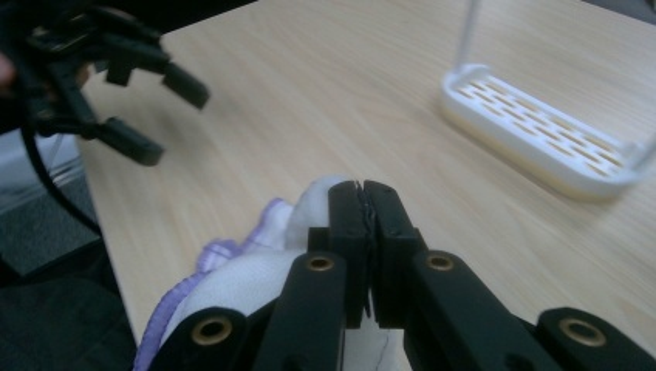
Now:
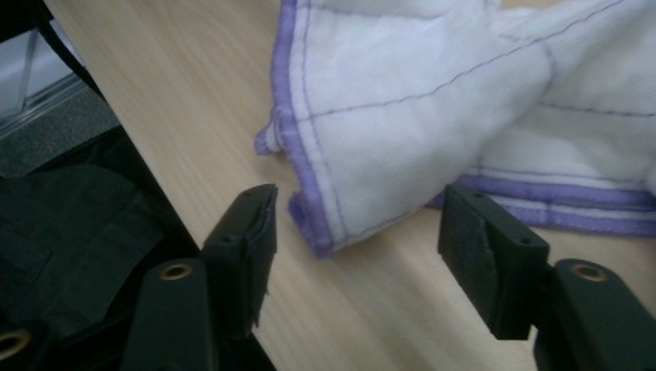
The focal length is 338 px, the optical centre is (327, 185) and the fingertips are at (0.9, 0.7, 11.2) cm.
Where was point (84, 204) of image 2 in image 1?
[78, 322]
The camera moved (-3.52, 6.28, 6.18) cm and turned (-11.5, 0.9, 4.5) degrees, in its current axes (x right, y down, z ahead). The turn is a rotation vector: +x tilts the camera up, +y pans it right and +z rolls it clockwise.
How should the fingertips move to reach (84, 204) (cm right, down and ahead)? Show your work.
Same point in image 1: (78, 322)
Lens distortion: small
Corrected for the turn = (78, 322) rotated by (11.5, -0.9, -4.5) degrees = (94, 267)
Disparity in y = 267 - 204 = 63 px
Pixels from centre = 267 - 185 = 82 px
Depth = (focal length * move down - pixels from centre * move ahead) / disparity = (338 * 6.28 - 82 * 6.18) / 63 = (2122.64 - 506.76) / 63 = 1615.88 / 63 = 25.6 cm
Right of the camera ~ -18.6 cm
Down from the camera ~ 1.5 cm
Offset = (right, down, depth) - fingertips = (-18.6, 1.5, 25.6) - (0.9, 0.7, 11.2) = (-19.5, 0.8, 14.4) cm
Between the fingers? no
